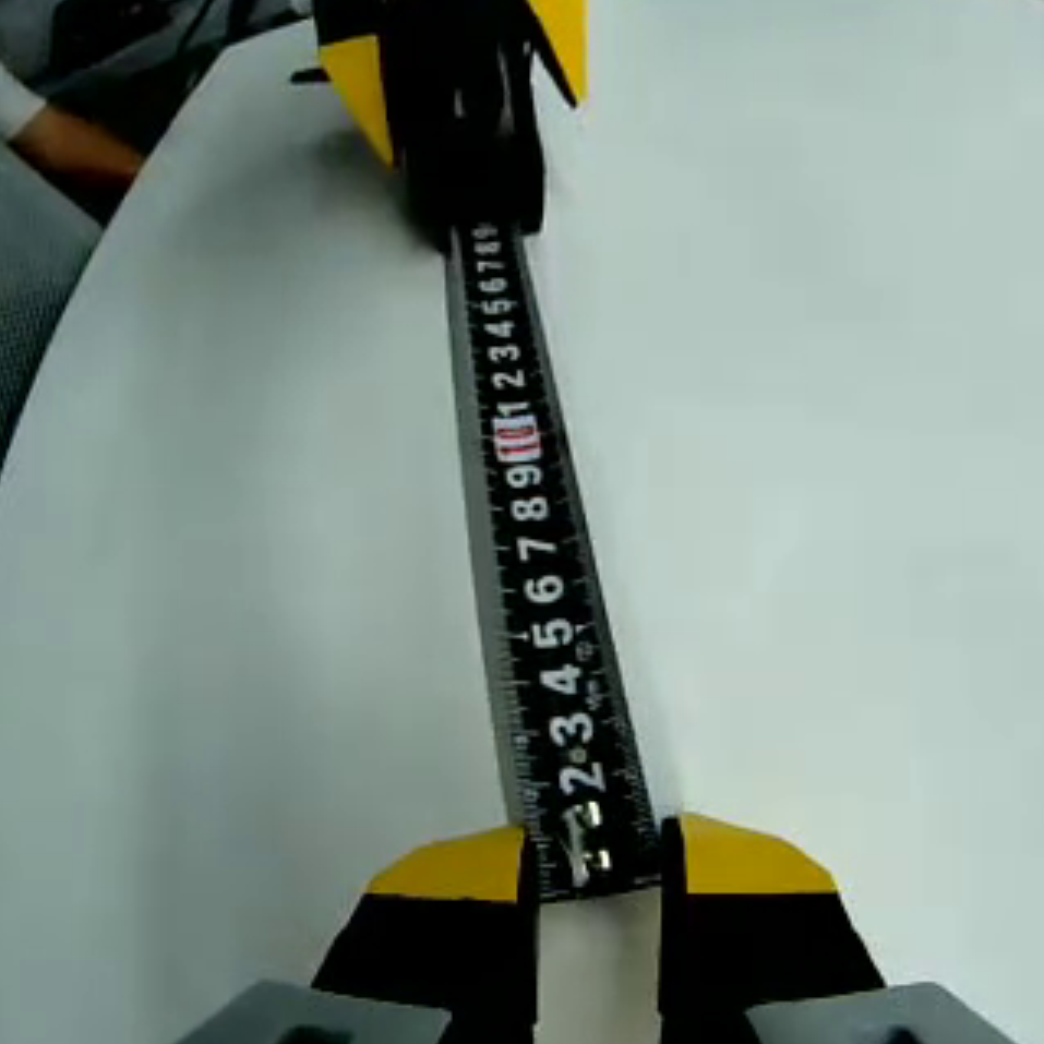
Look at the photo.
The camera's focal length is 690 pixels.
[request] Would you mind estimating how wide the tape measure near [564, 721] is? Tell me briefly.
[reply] Measured across, the tape measure near [564, 721] comes to 2.6 cm.
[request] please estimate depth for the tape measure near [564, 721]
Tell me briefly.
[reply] In this image, the depth of the tape measure near [564, 721] is roughly 12.9 cm.
